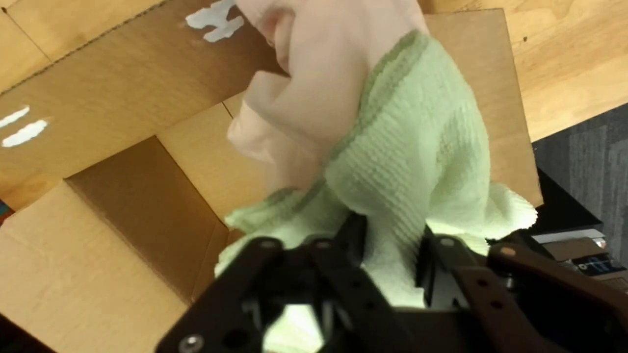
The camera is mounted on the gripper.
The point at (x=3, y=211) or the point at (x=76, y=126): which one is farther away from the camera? point at (x=3, y=211)
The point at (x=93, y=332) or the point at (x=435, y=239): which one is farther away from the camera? point at (x=93, y=332)
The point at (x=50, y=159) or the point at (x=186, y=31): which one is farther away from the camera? point at (x=50, y=159)
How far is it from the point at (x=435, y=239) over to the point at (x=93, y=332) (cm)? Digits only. 37.4
